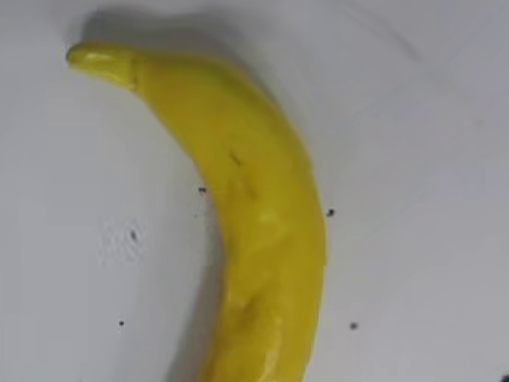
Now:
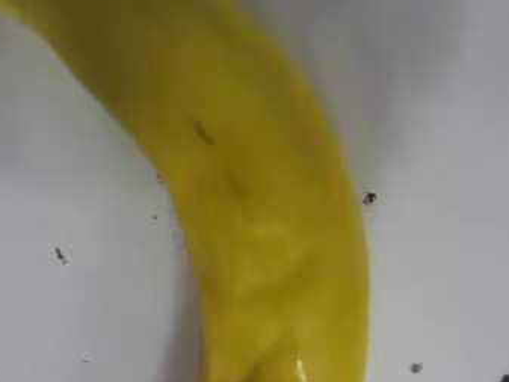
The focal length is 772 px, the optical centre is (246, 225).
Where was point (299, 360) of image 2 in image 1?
[280, 295]
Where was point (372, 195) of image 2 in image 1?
[332, 211]
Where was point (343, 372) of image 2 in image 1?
[305, 307]
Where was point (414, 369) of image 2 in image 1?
[352, 326]
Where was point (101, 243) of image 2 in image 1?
[161, 229]
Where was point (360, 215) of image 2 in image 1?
[321, 218]
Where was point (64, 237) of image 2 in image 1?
[138, 224]
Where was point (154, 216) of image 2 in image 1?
[195, 215]
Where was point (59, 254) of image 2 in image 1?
[132, 234]
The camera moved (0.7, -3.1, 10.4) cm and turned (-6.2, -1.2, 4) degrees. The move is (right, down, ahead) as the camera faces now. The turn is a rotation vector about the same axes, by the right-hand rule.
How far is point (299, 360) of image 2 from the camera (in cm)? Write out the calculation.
Same point in image 1: (280, 295)
Lens distortion: small
Without the rotation = (280, 295) rotated by (6.2, 1.2, -4) degrees = (298, 208)
Parallax in y = 208 - 360 = -152 px
Pixels from centre = 208 - 225 = -17 px
Depth = (focal length · move down - pixels from centre · move ahead) / parallax = (772 · (-3.1) - (-17) · 10.4) / (-152) = (-2393.2 - (-176.8)) / (-152) = -2216.4 / (-152) = 14.6 cm
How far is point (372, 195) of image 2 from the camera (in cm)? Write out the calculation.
Same point in image 1: (332, 211)
Lens distortion: small
Without the rotation = (332, 211) rotated by (6.2, 1.2, -4) degrees = (345, 120)
Parallax in y = 120 - 195 = -75 px
Pixels from centre = 120 - 225 = -105 px
Depth = (focal length · move down - pixels from centre · move ahead) / parallax = (772 · (-3.1) - (-105) · 10.4) / (-75) = (-2393.2 - (-1092)) / (-75) = -1301.2 / (-75) = 17.3 cm
